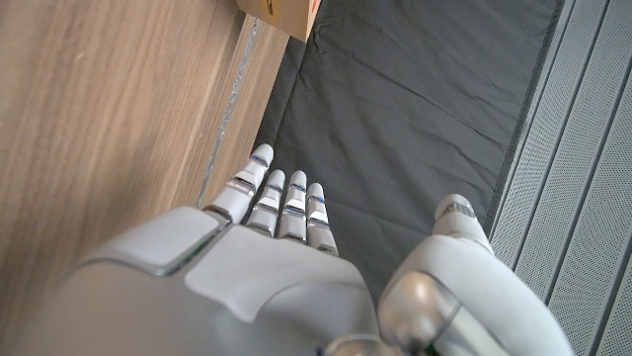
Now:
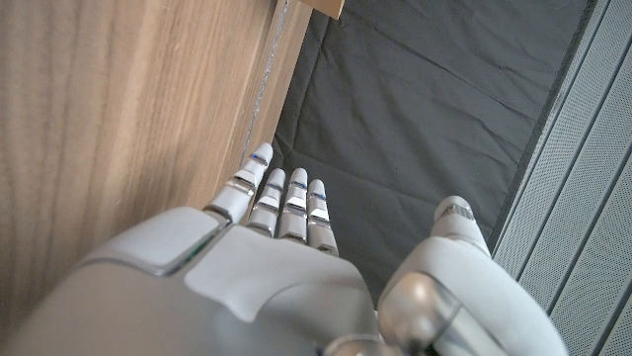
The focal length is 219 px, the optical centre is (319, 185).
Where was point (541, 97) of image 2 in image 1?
[510, 125]
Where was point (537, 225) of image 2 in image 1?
[516, 248]
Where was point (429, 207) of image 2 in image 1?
[411, 234]
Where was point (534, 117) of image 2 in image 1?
[506, 143]
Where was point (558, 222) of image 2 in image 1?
[535, 244]
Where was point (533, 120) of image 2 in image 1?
[505, 146]
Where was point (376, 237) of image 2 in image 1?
[358, 266]
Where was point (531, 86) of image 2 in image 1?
[501, 115]
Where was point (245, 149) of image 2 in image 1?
[208, 175]
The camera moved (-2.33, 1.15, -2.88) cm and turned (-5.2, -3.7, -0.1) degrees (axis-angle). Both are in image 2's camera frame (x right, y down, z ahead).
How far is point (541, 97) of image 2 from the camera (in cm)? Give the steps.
Same point in image 1: (510, 125)
Lens distortion: small, but non-square pixels can throw off triangulation
Estimated depth ≈ 75.0 cm
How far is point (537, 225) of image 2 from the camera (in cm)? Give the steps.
Same point in image 1: (516, 248)
Lens distortion: small
Corrected for the turn = (516, 248) rotated by (5.2, 3.7, 0.1) degrees = (538, 231)
Disparity in y = 231 − 225 = 6 px, too small to triangulate
Estimated depth ≈ 130.6 cm
